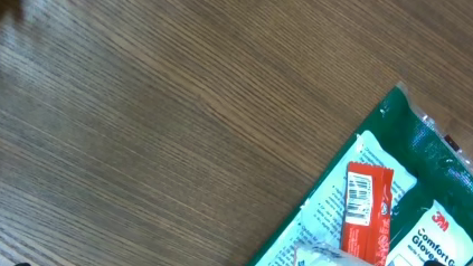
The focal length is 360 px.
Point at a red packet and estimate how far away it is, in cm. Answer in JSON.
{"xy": [369, 178], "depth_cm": 23.2}
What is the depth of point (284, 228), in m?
0.234
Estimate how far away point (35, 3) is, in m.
0.209
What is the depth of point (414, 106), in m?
0.261
